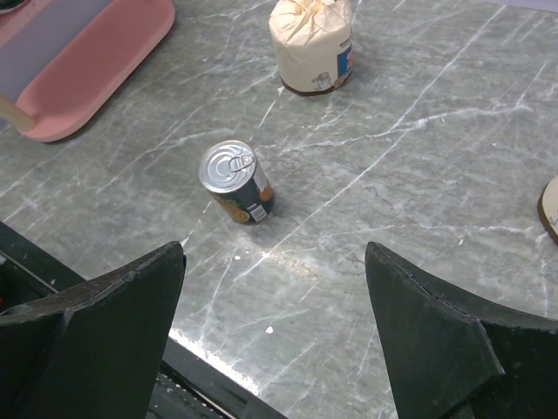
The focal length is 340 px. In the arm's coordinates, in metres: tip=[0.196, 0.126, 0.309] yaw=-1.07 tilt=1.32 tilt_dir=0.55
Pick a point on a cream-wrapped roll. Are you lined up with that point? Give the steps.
Cream-wrapped roll: at (310, 30)
Where the gripper would land if lowered vertically: (333, 324)
Gap right in the picture ≈ 0.001 m
Gap up in the picture ≈ 0.362 m
Picture right, in the arm's axes = (cos(yaw), sin(yaw)) = (cos(-1.07), sin(-1.07)) = (0.480, -0.877)
Picture up, in the arm's axes = (-sin(yaw), cos(yaw)) = (0.877, 0.480)
Move = gap right * picture right + gap up * picture up = 0.001 * (0.480, -0.877) + 0.362 * (0.877, 0.480) = (0.318, 0.173) m
New position = tip + move = (0.196, 0.126) + (0.318, 0.173) = (0.514, 0.299) m
Distance to move = sqrt(0.318^2 + 0.173^2) = 0.362 m
Lined up (within 0.02 m)? 0.362 >= 0.02, so no
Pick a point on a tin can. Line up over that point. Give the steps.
Tin can: at (231, 172)
Where the gripper would land if lowered vertically: (333, 324)
Gap right in the picture ≈ -0.102 m
Gap up in the picture ≈ 0.162 m
Picture right, in the arm's axes = (cos(yaw), sin(yaw)) = (cos(-1.07), sin(-1.07)) = (0.480, -0.877)
Picture up, in the arm's axes = (-sin(yaw), cos(yaw)) = (0.877, 0.480)
Move = gap right * picture right + gap up * picture up = -0.102 * (0.480, -0.877) + 0.162 * (0.877, 0.480) = (0.093, 0.167) m
New position = tip + move = (0.196, 0.126) + (0.093, 0.167) = (0.289, 0.293) m
Distance to move = sqrt(0.093^2 + 0.167^2) = 0.191 m
Lined up before the move (within 0.02 m)? 0.191 >= 0.02, so no
